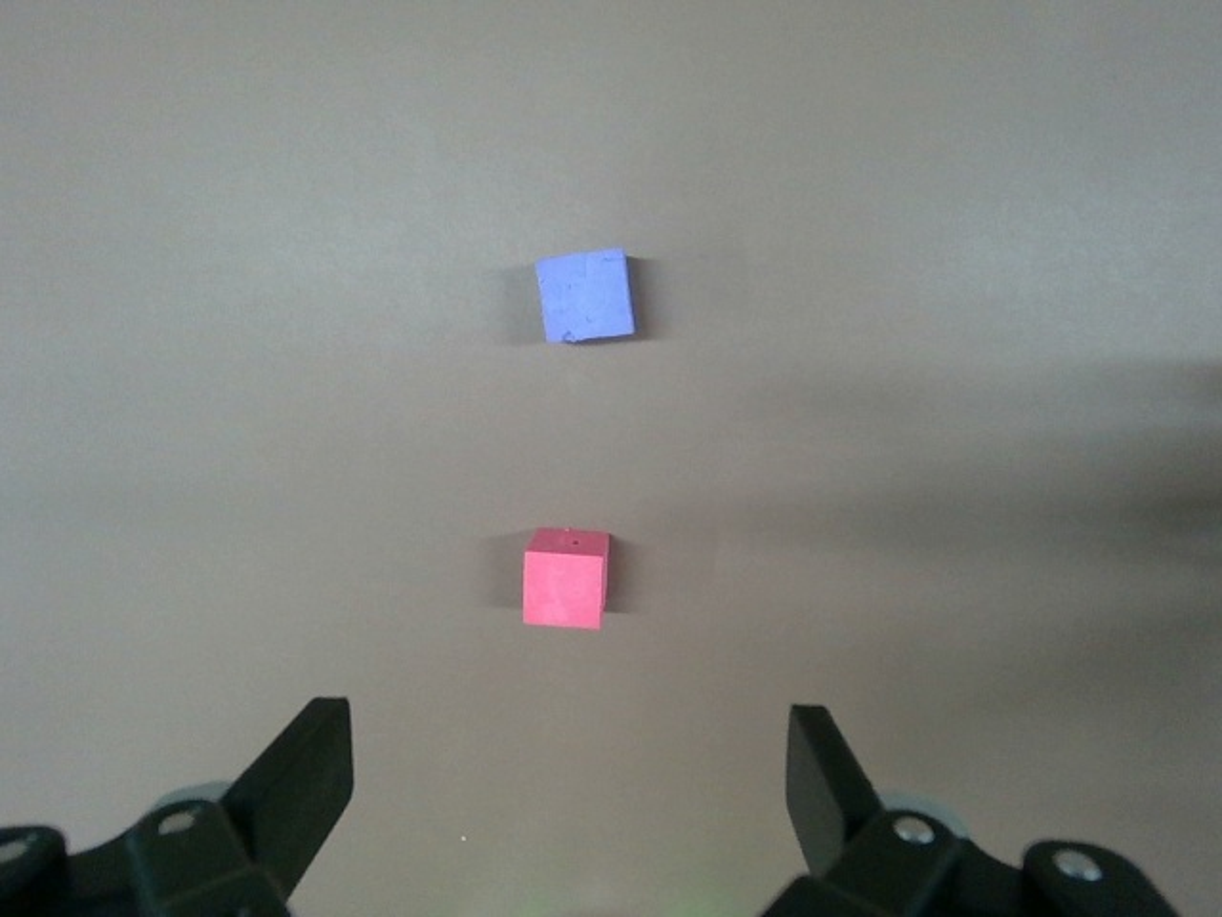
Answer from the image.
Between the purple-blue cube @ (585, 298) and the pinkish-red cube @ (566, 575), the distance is 204 millimeters.
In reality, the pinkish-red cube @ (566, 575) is 64 millimeters wide.
